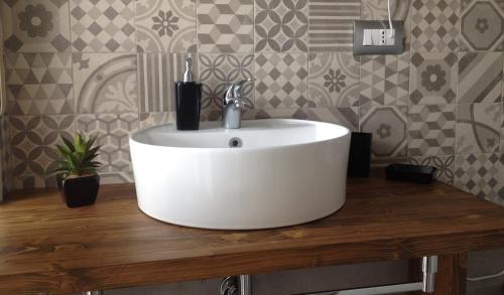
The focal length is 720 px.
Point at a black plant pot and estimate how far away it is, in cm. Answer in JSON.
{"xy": [79, 189], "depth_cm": 150.8}
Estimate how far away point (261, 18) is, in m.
1.71
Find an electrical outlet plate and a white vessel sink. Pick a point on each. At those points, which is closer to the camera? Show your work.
Electrical outlet plate: pixel (378, 37), depth ≈ 176.3 cm
White vessel sink: pixel (241, 173), depth ≈ 133.6 cm
Depths: 133.6 < 176.3
Closer: white vessel sink
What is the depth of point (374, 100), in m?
1.80
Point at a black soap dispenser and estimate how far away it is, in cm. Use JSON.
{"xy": [187, 100], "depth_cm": 161.6}
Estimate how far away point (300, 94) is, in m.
1.76
